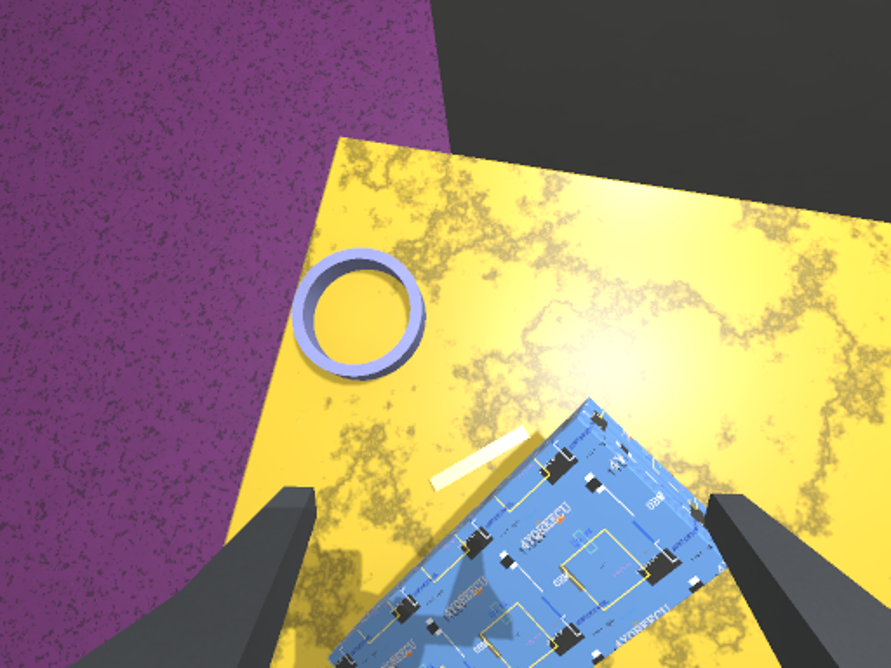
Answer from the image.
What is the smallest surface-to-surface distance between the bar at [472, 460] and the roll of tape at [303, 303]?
Around 3 in
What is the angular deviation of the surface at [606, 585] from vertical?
Around 65 degrees
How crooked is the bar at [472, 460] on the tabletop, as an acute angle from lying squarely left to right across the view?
Around 29 degrees
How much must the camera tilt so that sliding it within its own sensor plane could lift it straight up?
Around 77 degrees
